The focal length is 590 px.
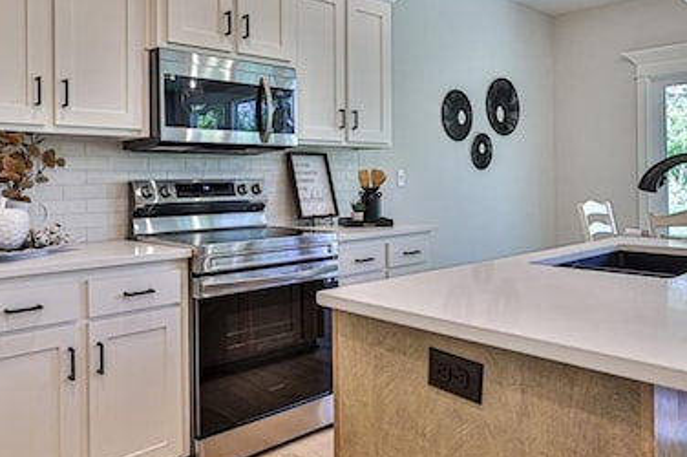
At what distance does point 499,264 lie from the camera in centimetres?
174

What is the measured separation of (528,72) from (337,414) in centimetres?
459

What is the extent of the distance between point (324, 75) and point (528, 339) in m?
2.49

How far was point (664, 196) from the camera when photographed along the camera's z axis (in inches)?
197

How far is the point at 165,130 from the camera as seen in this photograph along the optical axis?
2439 mm

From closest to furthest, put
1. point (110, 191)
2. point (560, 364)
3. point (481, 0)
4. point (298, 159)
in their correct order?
1. point (560, 364)
2. point (110, 191)
3. point (298, 159)
4. point (481, 0)

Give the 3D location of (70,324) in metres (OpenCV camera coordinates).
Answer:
(-0.95, 0.33, 2.03)

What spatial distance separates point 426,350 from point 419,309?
0.09 m

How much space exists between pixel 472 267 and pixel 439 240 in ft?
8.95

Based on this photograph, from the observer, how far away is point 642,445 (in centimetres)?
92

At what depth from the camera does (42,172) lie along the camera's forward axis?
2403mm

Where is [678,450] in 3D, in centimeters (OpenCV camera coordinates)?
(53, 35, 99)

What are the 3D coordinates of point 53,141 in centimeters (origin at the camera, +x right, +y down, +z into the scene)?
(-124, -37, 244)

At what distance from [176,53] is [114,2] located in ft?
1.03

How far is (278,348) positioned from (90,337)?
0.85 m

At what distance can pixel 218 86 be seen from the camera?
2.60 meters

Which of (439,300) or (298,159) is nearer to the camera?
(439,300)

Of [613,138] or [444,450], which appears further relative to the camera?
[613,138]

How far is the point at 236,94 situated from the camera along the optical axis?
268cm

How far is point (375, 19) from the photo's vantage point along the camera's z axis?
3.44m

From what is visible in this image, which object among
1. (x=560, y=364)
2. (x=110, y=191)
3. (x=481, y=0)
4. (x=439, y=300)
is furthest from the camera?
(x=481, y=0)

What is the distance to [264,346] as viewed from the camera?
8.52ft

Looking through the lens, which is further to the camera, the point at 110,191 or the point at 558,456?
the point at 110,191
